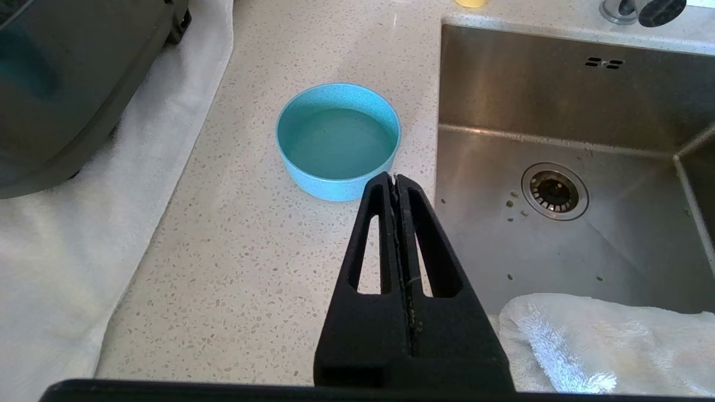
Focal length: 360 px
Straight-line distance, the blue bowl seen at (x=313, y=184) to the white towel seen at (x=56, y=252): 23 centimeters.
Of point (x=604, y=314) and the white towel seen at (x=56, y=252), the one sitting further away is the white towel seen at (x=56, y=252).
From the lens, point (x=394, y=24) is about 48 centimeters away.
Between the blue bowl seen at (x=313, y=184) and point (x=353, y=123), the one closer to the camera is the blue bowl seen at (x=313, y=184).
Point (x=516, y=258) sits 49 centimeters from the camera.
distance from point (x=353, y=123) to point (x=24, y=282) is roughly 32 centimeters
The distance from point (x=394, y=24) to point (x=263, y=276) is 37 centimeters.
